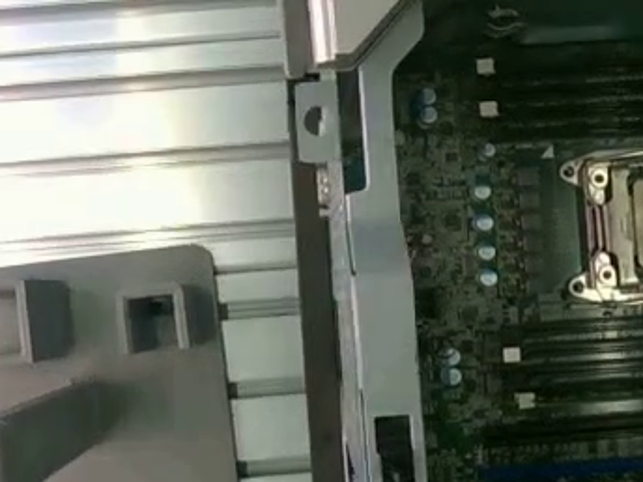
Operator: the depth at point (x=0, y=85) (inches)?
Robot: Around 14.8 inches.
Operator: the depth at point (x=257, y=45) (inches)?
Robot: Around 14.9 inches.
Operator: the depth at point (x=243, y=378) (inches)?
Robot: Around 14.5 inches.
Operator: the depth at point (x=585, y=297) (inches)?
Robot: Around 14.0 inches.
Operator: the depth at point (x=219, y=142) (inches)?
Robot: Around 14.8 inches.
Operator: the depth at point (x=434, y=258) (inches)?
Robot: Around 14.0 inches.
